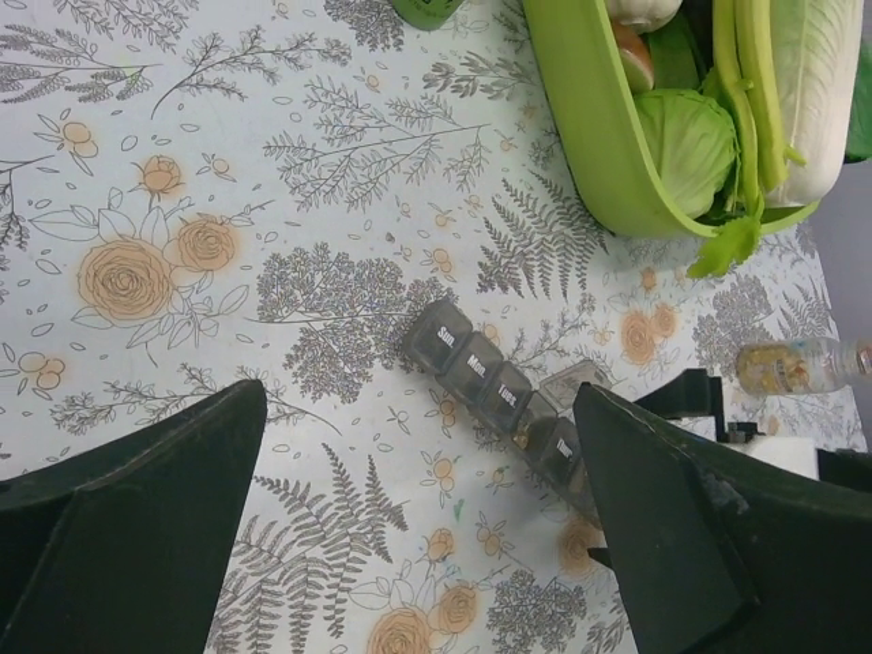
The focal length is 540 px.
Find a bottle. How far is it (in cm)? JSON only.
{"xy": [819, 364], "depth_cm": 45.3}
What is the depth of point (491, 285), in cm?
36.1
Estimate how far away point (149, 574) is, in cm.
9.0
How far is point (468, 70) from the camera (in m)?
0.378
